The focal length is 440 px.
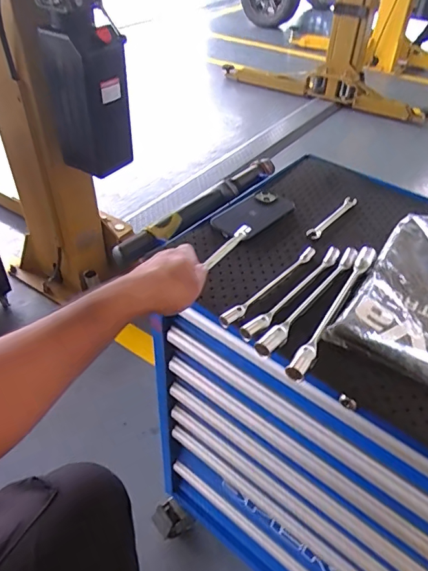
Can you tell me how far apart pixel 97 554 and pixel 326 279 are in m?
0.427

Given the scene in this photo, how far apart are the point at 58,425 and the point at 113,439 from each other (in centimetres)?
21.6

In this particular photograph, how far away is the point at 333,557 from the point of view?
0.808m

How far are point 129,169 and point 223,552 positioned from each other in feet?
6.660

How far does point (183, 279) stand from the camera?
0.489m

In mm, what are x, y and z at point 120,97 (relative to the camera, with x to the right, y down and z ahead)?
(-286, -575, 1349)

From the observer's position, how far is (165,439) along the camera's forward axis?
3.359 feet

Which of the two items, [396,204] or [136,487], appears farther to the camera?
[136,487]

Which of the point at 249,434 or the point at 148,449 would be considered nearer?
the point at 249,434

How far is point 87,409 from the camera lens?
154.4cm

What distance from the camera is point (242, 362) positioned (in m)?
0.659

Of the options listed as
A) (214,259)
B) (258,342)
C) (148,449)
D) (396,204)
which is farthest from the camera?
(148,449)

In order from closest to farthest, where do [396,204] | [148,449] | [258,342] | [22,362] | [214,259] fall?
[22,362]
[258,342]
[214,259]
[396,204]
[148,449]

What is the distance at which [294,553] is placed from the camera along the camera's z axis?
87.9cm

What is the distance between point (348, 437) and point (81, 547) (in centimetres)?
36.2

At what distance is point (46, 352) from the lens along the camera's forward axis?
1.288 ft

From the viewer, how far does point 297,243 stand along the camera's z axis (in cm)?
69.5

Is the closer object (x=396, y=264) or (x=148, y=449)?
(x=396, y=264)

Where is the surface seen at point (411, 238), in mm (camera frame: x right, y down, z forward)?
(306, -73, 683)

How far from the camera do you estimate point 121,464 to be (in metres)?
1.470

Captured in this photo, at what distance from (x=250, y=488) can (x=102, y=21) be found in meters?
1.259

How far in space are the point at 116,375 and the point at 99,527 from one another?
1131mm

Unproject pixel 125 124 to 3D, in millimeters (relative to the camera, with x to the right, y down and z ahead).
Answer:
(-288, -521, 1430)
